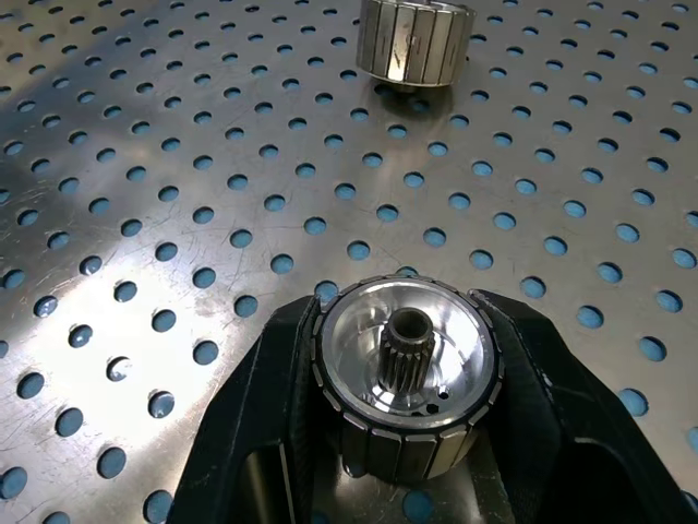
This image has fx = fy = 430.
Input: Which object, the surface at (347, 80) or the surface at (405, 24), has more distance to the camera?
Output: the surface at (347, 80)
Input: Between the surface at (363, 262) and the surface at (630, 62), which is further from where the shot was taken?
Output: the surface at (630, 62)
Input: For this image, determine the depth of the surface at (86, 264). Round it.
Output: around 0.12 m
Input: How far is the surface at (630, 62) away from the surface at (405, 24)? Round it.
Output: around 0.10 m
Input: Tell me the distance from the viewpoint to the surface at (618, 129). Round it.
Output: around 0.14 m
